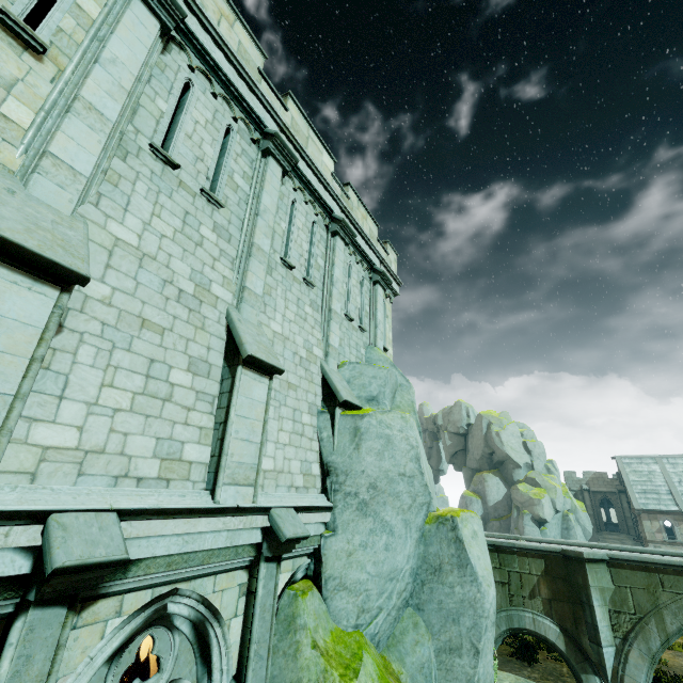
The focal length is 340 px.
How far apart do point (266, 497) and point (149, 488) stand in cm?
209

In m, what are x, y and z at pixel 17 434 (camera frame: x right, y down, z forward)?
(-3.29, 0.95, 3.46)

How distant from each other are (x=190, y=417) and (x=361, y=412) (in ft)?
14.1

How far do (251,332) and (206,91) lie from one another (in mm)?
5280

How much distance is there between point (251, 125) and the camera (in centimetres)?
828

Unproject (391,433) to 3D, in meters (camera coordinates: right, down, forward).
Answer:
(1.19, 2.22, 8.22)

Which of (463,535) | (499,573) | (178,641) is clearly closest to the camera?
(178,641)

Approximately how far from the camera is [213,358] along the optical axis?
592cm

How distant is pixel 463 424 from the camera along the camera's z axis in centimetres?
5288

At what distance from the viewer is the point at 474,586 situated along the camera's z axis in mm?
7316

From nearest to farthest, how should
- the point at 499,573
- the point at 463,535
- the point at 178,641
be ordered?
the point at 178,641, the point at 463,535, the point at 499,573

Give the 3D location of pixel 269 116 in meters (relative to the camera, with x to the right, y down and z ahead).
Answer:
(-1.84, -5.73, 8.70)

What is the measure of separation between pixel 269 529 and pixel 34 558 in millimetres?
3213

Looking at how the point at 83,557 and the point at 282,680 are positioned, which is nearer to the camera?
the point at 83,557

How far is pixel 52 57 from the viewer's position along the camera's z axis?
4715 mm

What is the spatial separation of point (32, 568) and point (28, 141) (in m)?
4.80

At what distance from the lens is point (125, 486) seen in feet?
13.8

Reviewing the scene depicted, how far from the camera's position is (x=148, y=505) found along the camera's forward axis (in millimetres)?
4109

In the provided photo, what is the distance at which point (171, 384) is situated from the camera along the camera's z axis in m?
5.08

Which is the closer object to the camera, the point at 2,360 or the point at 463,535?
the point at 2,360

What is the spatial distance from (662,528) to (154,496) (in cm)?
5048

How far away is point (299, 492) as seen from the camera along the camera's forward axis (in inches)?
276
